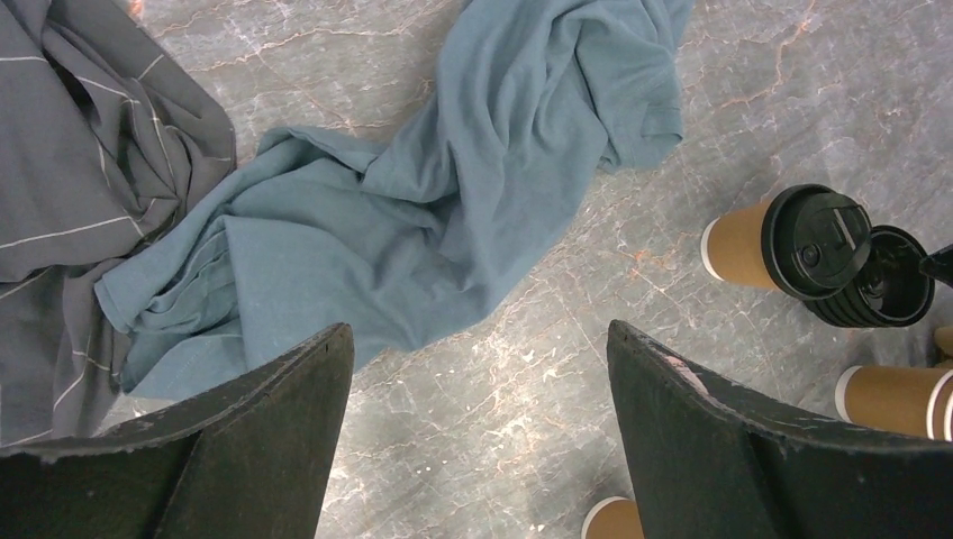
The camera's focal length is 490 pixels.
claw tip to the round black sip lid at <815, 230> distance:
0.322 meters.
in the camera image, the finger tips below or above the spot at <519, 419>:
Above.
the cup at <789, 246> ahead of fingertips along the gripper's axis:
0.154 meters.
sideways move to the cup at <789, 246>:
0.224 meters to the right.
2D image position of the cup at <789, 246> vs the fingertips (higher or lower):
Higher.
